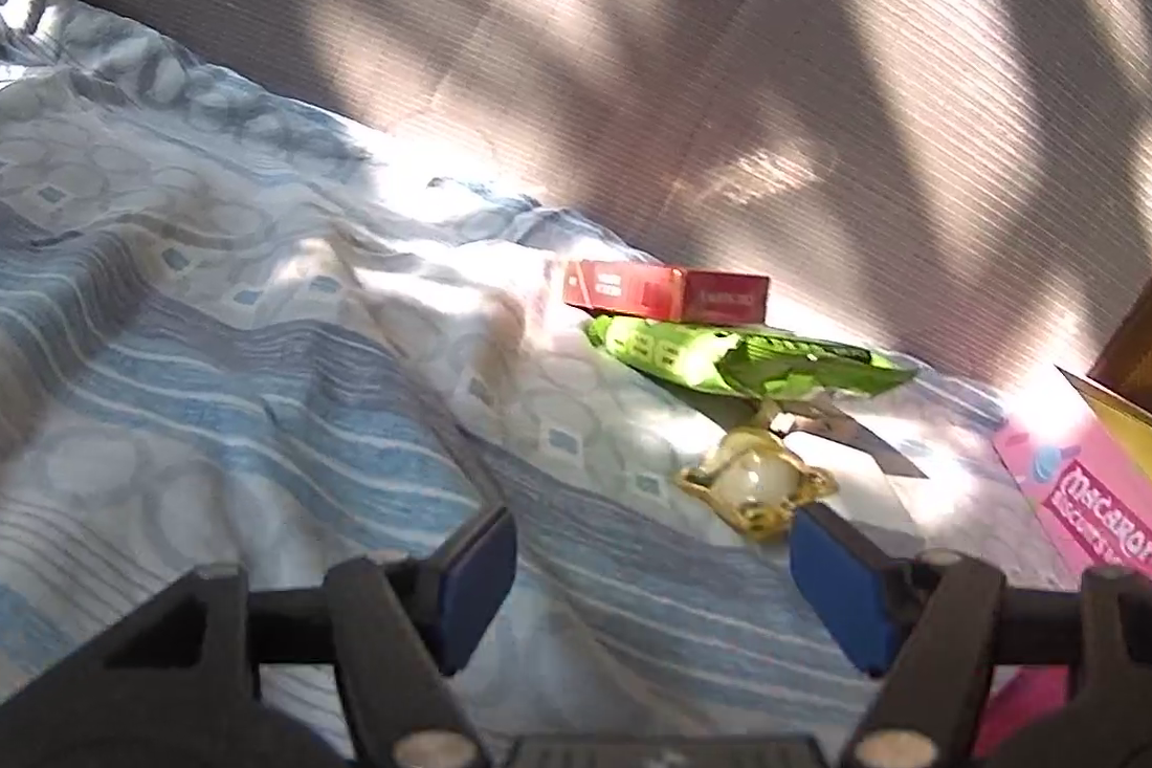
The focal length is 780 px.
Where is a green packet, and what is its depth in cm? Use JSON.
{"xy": [759, 363], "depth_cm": 27.9}
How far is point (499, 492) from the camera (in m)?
0.23
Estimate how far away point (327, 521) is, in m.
0.18
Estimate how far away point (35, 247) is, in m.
0.20
